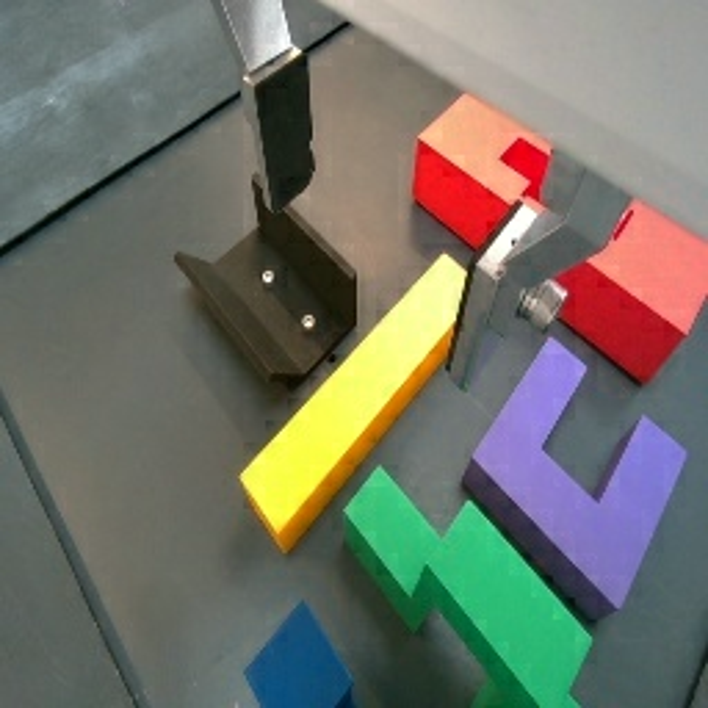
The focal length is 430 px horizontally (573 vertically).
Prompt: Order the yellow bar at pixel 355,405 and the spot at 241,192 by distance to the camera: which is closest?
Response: the yellow bar at pixel 355,405

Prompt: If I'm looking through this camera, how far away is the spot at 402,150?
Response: 44.9 cm

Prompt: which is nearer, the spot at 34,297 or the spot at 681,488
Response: the spot at 681,488

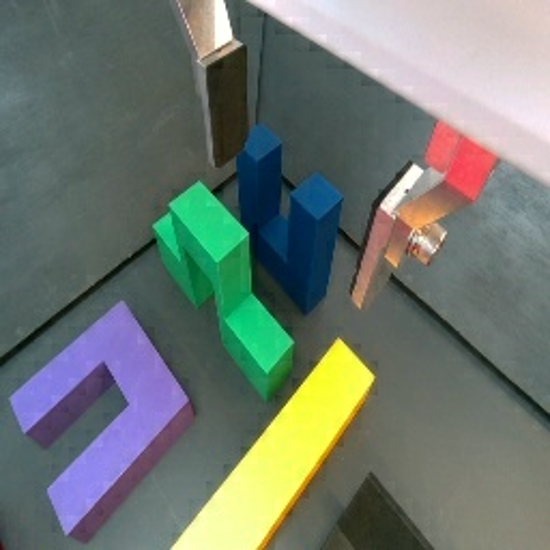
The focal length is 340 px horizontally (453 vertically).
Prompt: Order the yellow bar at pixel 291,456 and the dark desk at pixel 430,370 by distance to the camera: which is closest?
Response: the yellow bar

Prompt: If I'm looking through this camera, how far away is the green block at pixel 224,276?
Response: 24.6 cm

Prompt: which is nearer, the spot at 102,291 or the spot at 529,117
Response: the spot at 529,117

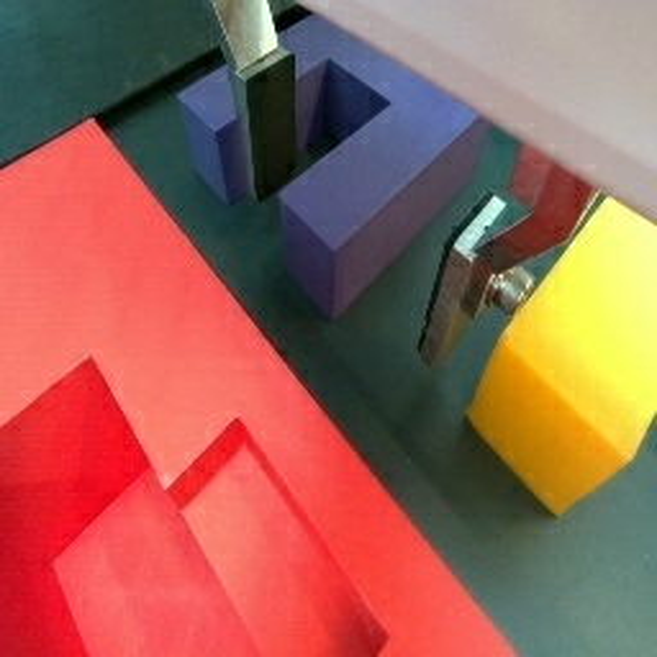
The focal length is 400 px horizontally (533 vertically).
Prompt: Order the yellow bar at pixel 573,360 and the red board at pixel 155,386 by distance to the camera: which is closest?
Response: the red board

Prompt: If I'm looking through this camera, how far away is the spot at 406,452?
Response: 13.4 cm

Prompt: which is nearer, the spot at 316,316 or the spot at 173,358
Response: the spot at 173,358

